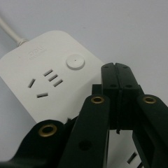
The span of the round button located at (75, 62) from edge to edge is 14 millimetres.
The distance from the round button located at (75, 62) to the power strip located at (39, 55) is 31 millimetres.
